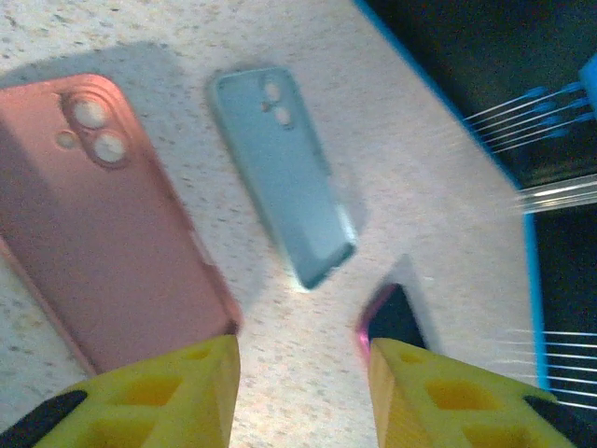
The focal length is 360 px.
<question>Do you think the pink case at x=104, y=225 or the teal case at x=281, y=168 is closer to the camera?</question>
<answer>the pink case</answer>
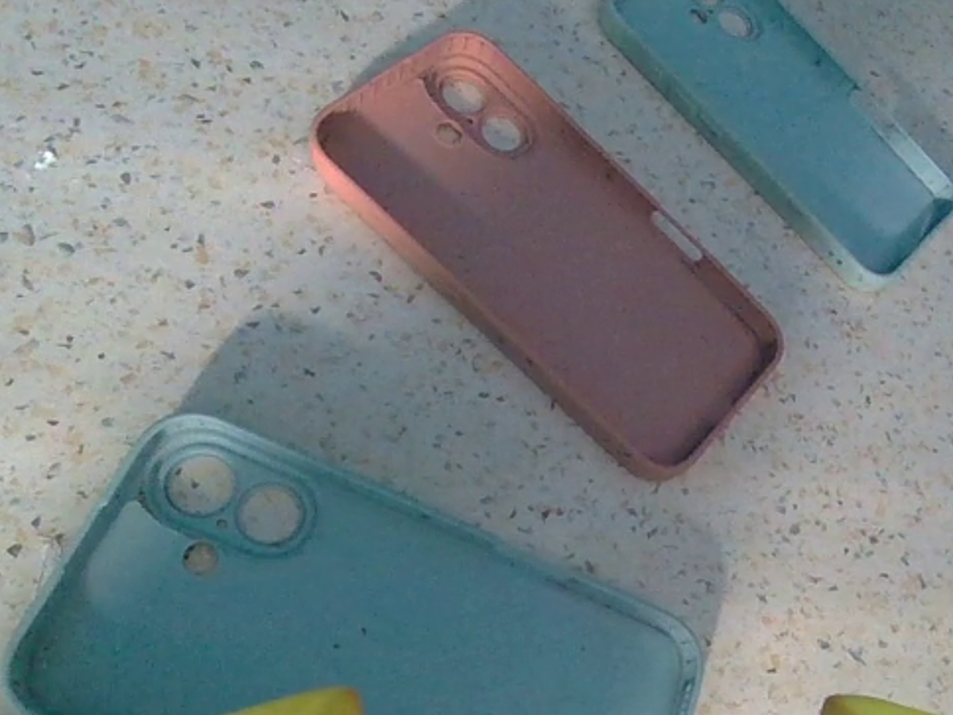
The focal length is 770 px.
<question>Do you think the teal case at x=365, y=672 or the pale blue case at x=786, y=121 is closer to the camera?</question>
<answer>the teal case</answer>
